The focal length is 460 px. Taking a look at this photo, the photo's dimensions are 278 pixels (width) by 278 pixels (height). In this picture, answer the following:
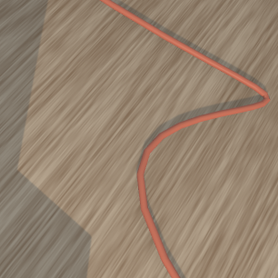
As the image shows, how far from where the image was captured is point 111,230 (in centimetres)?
26.7

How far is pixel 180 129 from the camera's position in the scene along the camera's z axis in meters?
0.31

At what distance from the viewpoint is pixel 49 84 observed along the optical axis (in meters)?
0.30

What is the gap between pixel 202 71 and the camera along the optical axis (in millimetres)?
335

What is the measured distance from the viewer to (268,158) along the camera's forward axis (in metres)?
0.32

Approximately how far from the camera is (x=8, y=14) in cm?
31.2

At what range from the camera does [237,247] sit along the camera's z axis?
28.3 cm

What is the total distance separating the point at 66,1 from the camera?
330mm

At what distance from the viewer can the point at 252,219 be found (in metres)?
0.29
